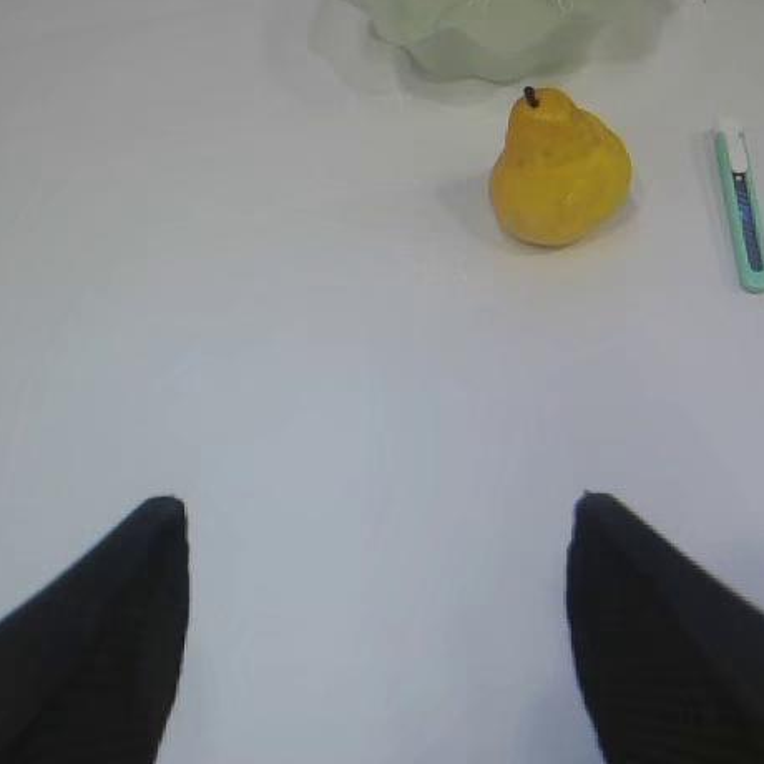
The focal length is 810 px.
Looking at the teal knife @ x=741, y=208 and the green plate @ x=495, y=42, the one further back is the green plate.
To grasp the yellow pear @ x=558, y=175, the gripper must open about 2.8 inches.
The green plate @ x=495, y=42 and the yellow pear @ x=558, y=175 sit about 8.4 inches from each other.
